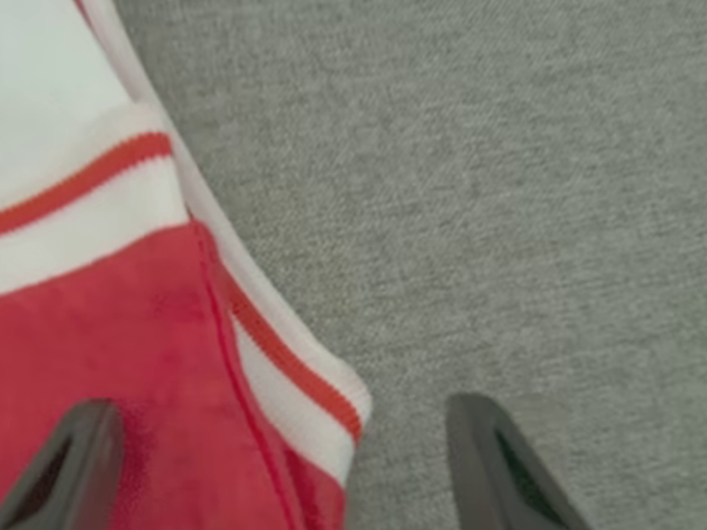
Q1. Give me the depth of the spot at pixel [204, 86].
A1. 14.4 cm.

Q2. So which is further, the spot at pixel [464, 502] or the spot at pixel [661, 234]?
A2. The spot at pixel [661, 234].

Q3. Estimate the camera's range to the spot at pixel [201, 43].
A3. 14.8 cm.

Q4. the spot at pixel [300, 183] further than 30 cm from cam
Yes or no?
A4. No.

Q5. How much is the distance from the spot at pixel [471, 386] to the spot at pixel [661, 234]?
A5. 4.4 cm.

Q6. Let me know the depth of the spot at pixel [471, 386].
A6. 13.2 cm.

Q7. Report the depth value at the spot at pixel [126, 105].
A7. 12.3 cm.

